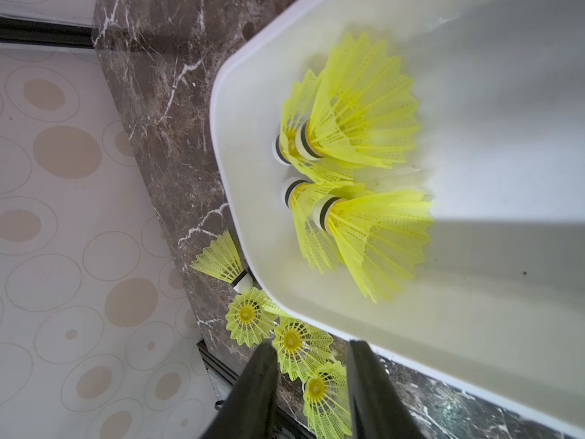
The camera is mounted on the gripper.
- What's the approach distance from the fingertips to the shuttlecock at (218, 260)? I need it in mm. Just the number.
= 206
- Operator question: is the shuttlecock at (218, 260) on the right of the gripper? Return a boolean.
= false
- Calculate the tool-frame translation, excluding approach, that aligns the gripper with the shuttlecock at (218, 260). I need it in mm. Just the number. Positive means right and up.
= -124, -116
